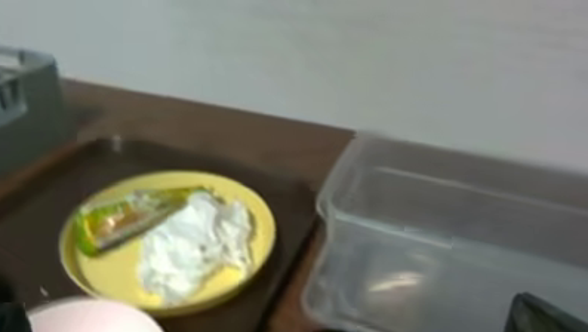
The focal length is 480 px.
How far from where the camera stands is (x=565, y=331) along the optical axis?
7.9 centimetres

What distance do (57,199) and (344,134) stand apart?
351 millimetres

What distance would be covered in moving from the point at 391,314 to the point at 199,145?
0.325 meters

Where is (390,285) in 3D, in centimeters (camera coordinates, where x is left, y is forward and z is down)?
(-7.2, 36.9, 9.0)

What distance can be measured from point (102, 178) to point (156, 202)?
107mm

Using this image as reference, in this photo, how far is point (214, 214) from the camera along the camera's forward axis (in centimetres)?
41.7

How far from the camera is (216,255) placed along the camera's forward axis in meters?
0.397

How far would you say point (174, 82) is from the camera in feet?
2.289

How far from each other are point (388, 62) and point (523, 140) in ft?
0.583

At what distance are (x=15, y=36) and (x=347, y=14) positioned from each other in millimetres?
560

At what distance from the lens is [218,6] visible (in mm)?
619

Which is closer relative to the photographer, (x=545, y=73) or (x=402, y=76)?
(x=545, y=73)

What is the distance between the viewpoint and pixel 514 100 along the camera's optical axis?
1.818 ft

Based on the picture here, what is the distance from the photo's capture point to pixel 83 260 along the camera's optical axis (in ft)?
1.312

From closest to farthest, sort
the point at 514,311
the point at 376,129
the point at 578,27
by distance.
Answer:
the point at 514,311, the point at 578,27, the point at 376,129

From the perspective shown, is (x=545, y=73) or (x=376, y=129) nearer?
(x=545, y=73)

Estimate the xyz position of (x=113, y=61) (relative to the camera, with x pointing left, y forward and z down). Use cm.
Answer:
(27.8, 71.8, -16.0)

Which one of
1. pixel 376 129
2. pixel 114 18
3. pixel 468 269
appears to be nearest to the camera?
pixel 468 269

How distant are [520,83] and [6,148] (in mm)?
575

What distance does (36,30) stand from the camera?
74.0cm

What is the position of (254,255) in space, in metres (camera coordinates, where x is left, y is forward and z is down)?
(0.035, 0.411, 0.077)

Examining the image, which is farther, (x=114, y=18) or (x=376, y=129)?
(x=114, y=18)

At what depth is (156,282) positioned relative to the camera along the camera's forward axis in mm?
380
